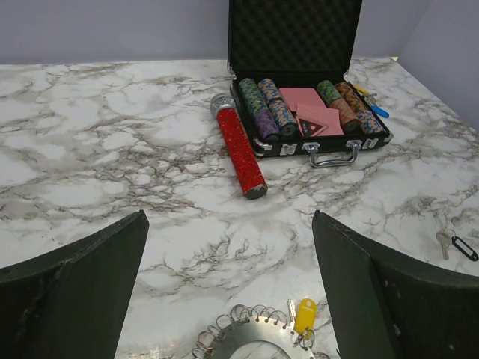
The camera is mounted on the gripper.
If you pull the small silver key at (443, 238) toward the centre of the photo, on which side of it are you, right or left?
Left.
After rotating the image 180 degrees, would the yellow tag at (307, 310) be shown lower than the small silver key at (443, 238)?
No.
Slicing the image top to bottom at a point between the yellow tag at (307, 310) and the small silver key at (443, 238), would the small silver key at (443, 238) be in the left or right half?
Right.
